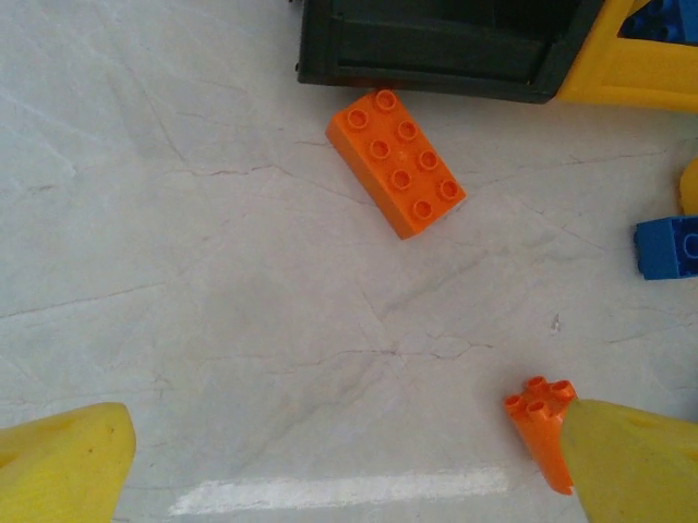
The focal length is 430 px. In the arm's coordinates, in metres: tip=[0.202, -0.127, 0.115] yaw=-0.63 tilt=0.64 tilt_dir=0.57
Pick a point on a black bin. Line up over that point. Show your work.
Black bin: at (436, 55)
Going straight down, the gripper lands at: (286, 372)
Error right in the image: about 0.056 m
Error up in the image: about 0.132 m
Image right, in the arm's axes = (cos(yaw), sin(yaw)) = (cos(-0.63), sin(-0.63)) = (0.808, -0.589)
Image up, in the arm's axes = (-sin(yaw), cos(yaw)) = (0.589, 0.808)
Move = error right * image right + error up * image up = 0.056 * (0.808, -0.589) + 0.132 * (0.589, 0.808) = (0.123, 0.074) m
Target = tip + move = (0.202, -0.127) + (0.123, 0.074) = (0.325, -0.053) m
Distance to move = sqrt(0.123^2 + 0.074^2) = 0.144 m
Lined up before the move (within 0.02 m)? 0.144 >= 0.02, so no
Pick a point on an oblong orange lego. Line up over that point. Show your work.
Oblong orange lego: at (395, 162)
Going straight down, the gripper lands at: (286, 372)
Error right in the image: about 0.044 m
Error up in the image: about 0.091 m
Image right, in the arm's axes = (cos(yaw), sin(yaw)) = (cos(-0.63), sin(-0.63)) = (0.808, -0.589)
Image up, in the arm's axes = (-sin(yaw), cos(yaw)) = (0.589, 0.808)
Move = error right * image right + error up * image up = 0.044 * (0.808, -0.589) + 0.091 * (0.589, 0.808) = (0.089, 0.048) m
Target = tip + move = (0.202, -0.127) + (0.089, 0.048) = (0.291, -0.079) m
Distance to move = sqrt(0.089^2 + 0.048^2) = 0.101 m
Lined up before the move (within 0.02 m)? 0.101 >= 0.02, so no
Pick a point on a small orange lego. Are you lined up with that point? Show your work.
Small orange lego: at (541, 432)
Going straight down, the gripper lands at: (286, 372)
Error right in the image: about 0.107 m
Error up in the image: about -0.026 m
Image right, in the arm's axes = (cos(yaw), sin(yaw)) = (cos(-0.63), sin(-0.63)) = (0.808, -0.589)
Image up, in the arm's axes = (-sin(yaw), cos(yaw)) = (0.589, 0.808)
Move = error right * image right + error up * image up = 0.107 * (0.808, -0.589) + (-0.026) * (0.589, 0.808) = (0.071, -0.084) m
Target = tip + move = (0.202, -0.127) + (0.071, -0.084) = (0.273, -0.211) m
Distance to move = sqrt(0.071^2 + (-0.084)^2) = 0.110 m
Lined up (within 0.02 m)? 0.110 >= 0.02, so no
